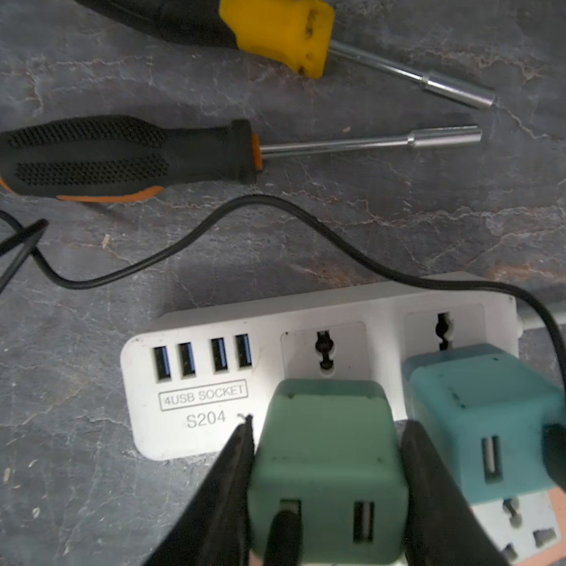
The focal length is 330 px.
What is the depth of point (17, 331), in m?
0.149
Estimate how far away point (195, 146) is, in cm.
12.6
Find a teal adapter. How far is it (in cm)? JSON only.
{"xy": [484, 404], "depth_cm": 9.4}
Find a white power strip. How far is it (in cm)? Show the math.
Location: (205, 367)
Edges: (126, 393), (518, 328)
Size in the image = √((518 − 126)² + (393 − 328)²) = 397 px
Real size ≈ 15.8 cm
Depth = focal length × real size / size in the image = 330 × 15.8 / 397 = 13.1 cm
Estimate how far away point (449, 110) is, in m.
0.156
